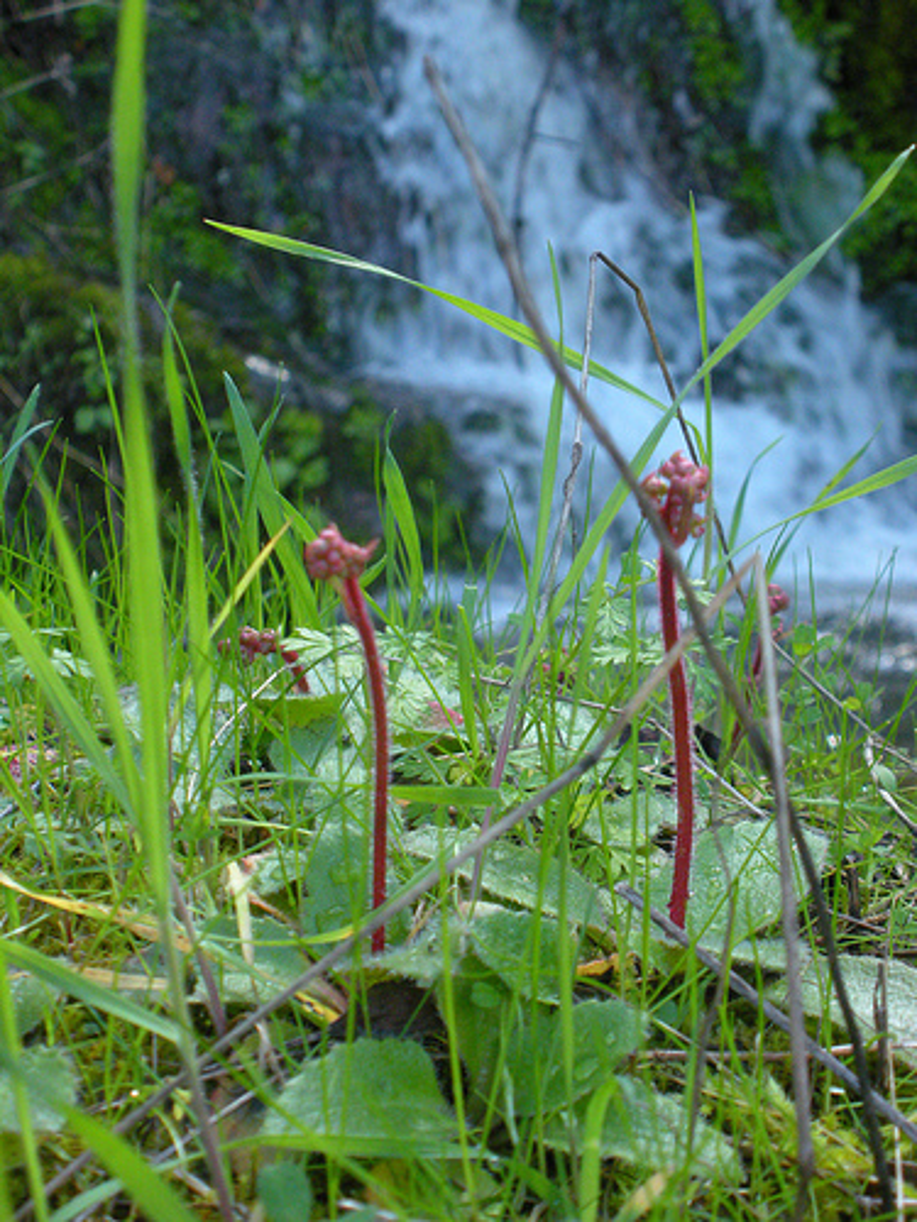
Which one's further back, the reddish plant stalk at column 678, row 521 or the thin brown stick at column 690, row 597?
The reddish plant stalk
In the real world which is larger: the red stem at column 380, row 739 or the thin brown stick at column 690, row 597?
The thin brown stick
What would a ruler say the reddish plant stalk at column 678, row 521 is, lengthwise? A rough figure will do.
Roughly 108 mm
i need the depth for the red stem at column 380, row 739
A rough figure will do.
Roughly 273 mm
